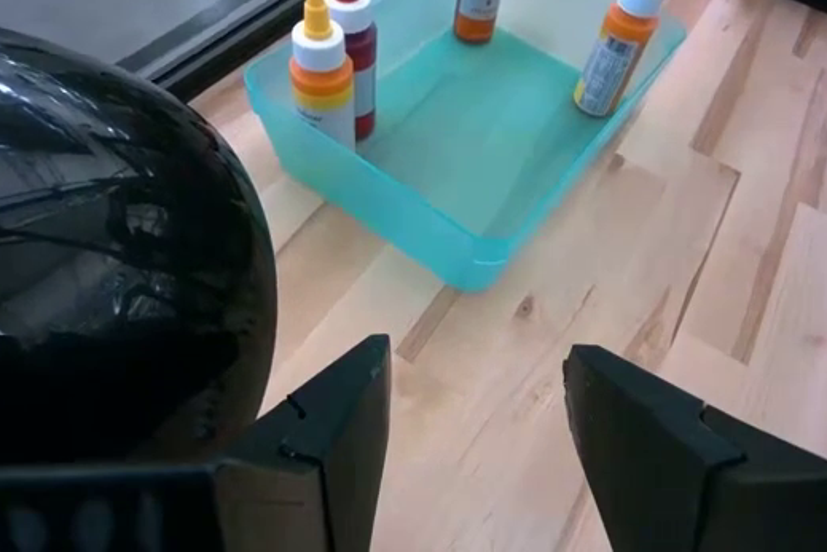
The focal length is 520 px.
Operator: Printed on a clear overhead transparency and flipped over, which side of the red bottle at [344, 10] would the orange-capped bottle at [631, 18] show up on, right or left?
Robot: left
Operator: Picture this frame reflected across its vertical center line. On which side of the red bottle at [344, 10], right or left, does the orange-capped bottle at [631, 18] land?
Robot: left
